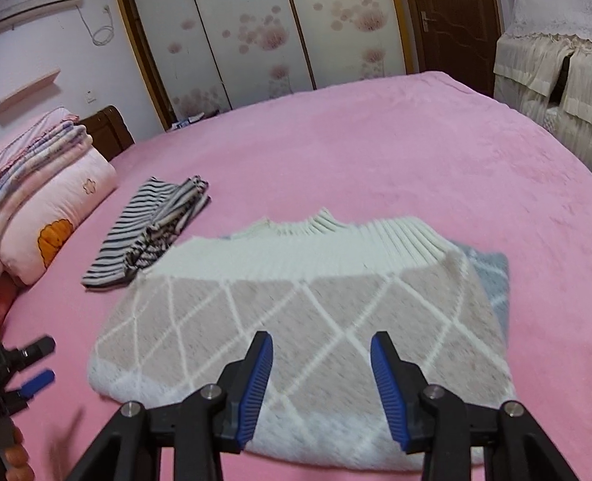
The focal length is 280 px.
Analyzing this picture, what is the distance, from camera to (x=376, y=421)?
0.530ft

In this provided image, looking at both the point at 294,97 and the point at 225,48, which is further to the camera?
the point at 225,48

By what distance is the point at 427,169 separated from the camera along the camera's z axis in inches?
16.37

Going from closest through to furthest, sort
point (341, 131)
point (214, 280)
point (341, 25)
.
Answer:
point (214, 280)
point (341, 131)
point (341, 25)

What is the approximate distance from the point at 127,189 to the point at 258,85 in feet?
4.891

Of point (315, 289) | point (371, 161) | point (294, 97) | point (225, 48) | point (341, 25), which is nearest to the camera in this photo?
point (315, 289)

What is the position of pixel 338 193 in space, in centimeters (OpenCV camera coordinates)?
(6.6, -7.5, 43.3)

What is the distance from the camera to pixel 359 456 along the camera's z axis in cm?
14.9

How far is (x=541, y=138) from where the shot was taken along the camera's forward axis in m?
0.392

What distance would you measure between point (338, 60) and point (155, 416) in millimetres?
2214

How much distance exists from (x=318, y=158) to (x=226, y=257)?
31.3 centimetres

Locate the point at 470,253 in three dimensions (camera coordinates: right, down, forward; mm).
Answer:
(177, 10, 245)

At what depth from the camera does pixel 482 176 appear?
36.0cm

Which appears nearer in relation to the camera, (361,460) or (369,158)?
(361,460)

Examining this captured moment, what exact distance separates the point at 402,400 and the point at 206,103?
255.7 centimetres

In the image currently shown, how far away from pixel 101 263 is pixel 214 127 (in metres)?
0.989

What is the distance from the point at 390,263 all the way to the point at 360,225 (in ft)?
0.282

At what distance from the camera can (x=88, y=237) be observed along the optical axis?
72.0cm

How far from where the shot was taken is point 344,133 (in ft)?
2.138

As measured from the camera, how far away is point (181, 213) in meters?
0.527

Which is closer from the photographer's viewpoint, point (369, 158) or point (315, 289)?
point (315, 289)

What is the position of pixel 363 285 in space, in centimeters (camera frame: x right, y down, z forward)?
(6.5, 4.4, 26.3)

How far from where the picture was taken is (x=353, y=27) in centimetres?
155.4
